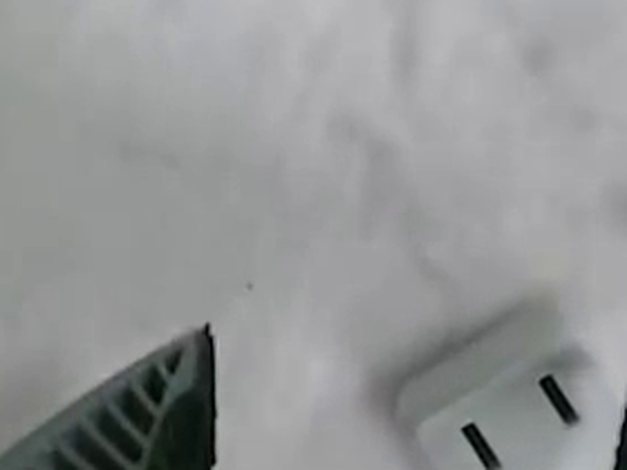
### Estimate how far from the lens point column 392, row 153 is. Round it. Tell me briefly.
Maybe 16 cm.

### I'd like the distance from the camera to point column 455, row 41. Round it. Tell me briefly.
Looks like 16 cm.

### Let me check the distance from point column 234, row 307 to point column 337, row 70. Round it. Tell me briefly.
Best guess: 4 cm.

### Give the depth of point column 337, row 70 relative to the camera. Round it. Tell me briefly.
16 cm, roughly.

